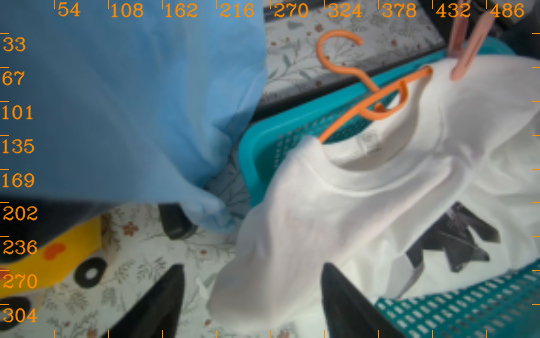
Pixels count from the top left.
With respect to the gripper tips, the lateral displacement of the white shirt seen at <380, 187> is 11cm right.
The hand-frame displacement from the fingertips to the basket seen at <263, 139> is 1cm right, 3cm up and 12cm forward.
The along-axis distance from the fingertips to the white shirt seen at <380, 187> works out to 8cm.
